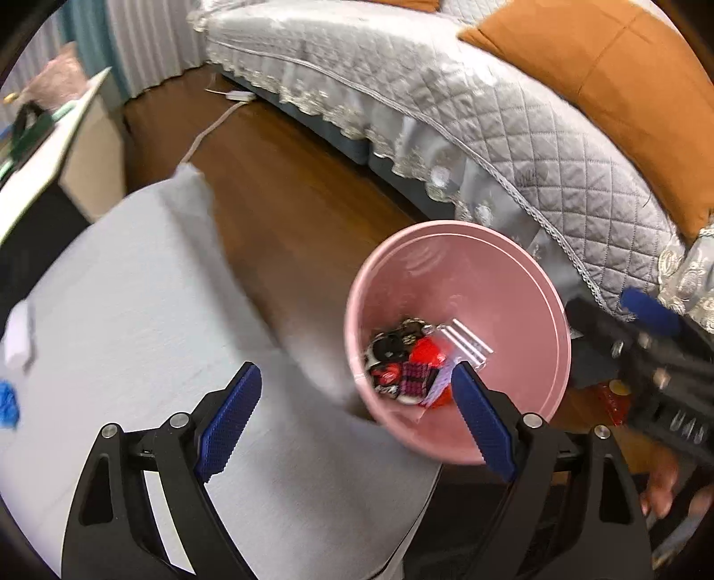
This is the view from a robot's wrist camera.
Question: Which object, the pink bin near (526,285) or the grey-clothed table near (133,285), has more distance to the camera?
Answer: pink bin

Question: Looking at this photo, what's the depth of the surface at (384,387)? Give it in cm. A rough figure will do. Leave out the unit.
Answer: 38

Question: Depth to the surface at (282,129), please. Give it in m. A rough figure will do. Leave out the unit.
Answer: 0.79

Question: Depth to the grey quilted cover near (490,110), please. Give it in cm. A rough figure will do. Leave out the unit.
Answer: 28

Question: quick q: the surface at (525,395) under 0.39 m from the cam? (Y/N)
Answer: Y

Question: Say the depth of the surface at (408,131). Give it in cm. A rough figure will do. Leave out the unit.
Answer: 42

